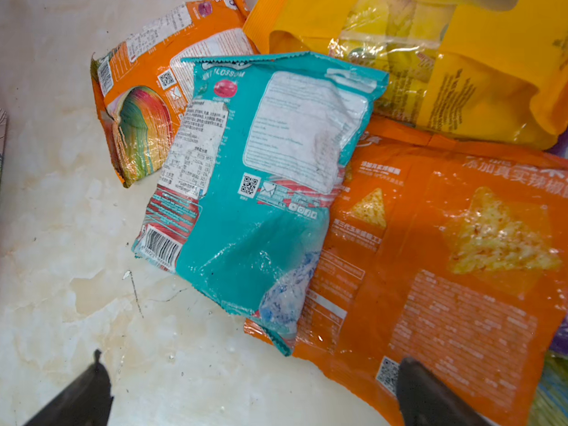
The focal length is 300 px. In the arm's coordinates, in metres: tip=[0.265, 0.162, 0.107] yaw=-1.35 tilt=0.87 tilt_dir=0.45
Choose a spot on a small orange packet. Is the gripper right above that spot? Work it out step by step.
Small orange packet: pixel (139, 76)
Where the gripper would land: (284, 356)
Error right in the image ≈ -0.104 m
Error up in the image ≈ 0.186 m
Image right, in the arm's axes = (cos(yaw), sin(yaw)) = (cos(-1.35), sin(-1.35)) = (0.219, -0.976)
Image up, in the arm's axes = (-sin(yaw), cos(yaw)) = (0.976, 0.219)
Move = error right × image right + error up × image up = -0.104 × (0.219, -0.976) + 0.186 × (0.976, 0.219) = (0.159, 0.142) m
Goal = tip + move = (0.265, 0.162) + (0.159, 0.142) = (0.424, 0.304) m
Distance to move = √(0.159² + 0.142²) = 0.213 m
Lined up (within 0.02 m)? 0.213 ≥ 0.02, so no
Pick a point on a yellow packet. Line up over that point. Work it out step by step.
Yellow packet: pixel (479, 24)
Where the gripper would land: (284, 356)
Error right in the image ≈ 0.107 m
Error up in the image ≈ 0.138 m
Image right, in the arm's axes = (cos(yaw), sin(yaw)) = (cos(-1.35), sin(-1.35)) = (0.219, -0.976)
Image up, in the arm's axes = (-sin(yaw), cos(yaw)) = (0.976, 0.219)
Move = error right × image right + error up × image up = 0.107 × (0.219, -0.976) + 0.138 × (0.976, 0.219) = (0.158, -0.074) m
Goal = tip + move = (0.265, 0.162) + (0.158, -0.074) = (0.423, 0.088) m
Distance to move = √(0.158² + (-0.074)²) = 0.174 m
Lined up before moving (within 0.02 m)? 0.174 ≥ 0.02, so no
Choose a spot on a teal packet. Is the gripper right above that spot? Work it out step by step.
Teal packet: pixel (274, 120)
Where the gripper would land: (284, 356)
Error right in the image ≈ 0.004 m
Error up in the image ≈ 0.116 m
Image right, in the arm's axes = (cos(yaw), sin(yaw)) = (cos(-1.35), sin(-1.35)) = (0.219, -0.976)
Image up, in the arm's axes = (-sin(yaw), cos(yaw)) = (0.976, 0.219)
Move = error right × image right + error up × image up = 0.004 × (0.219, -0.976) + 0.116 × (0.976, 0.219) = (0.114, 0.022) m
Goal = tip + move = (0.265, 0.162) + (0.114, 0.022) = (0.379, 0.184) m
Distance to move = √(0.114² + 0.022²) = 0.116 m
Lined up (within 0.02 m)? 0.116 ≥ 0.02, so no
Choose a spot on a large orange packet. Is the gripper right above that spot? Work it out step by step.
Large orange packet: pixel (461, 223)
Where the gripper would land: (284, 356)
Error right in the image ≈ 0.092 m
Error up in the image ≈ 0.058 m
Image right, in the arm's axes = (cos(yaw), sin(yaw)) = (cos(-1.35), sin(-1.35)) = (0.219, -0.976)
Image up, in the arm's axes = (-sin(yaw), cos(yaw)) = (0.976, 0.219)
Move = error right × image right + error up × image up = 0.092 × (0.219, -0.976) + 0.058 × (0.976, 0.219) = (0.077, -0.077) m
Goal = tip + move = (0.265, 0.162) + (0.077, -0.077) = (0.342, 0.085) m
Distance to move = √(0.077² + (-0.077)²) = 0.109 m
Lined up (within 0.02 m)? 0.109 ≥ 0.02, so no
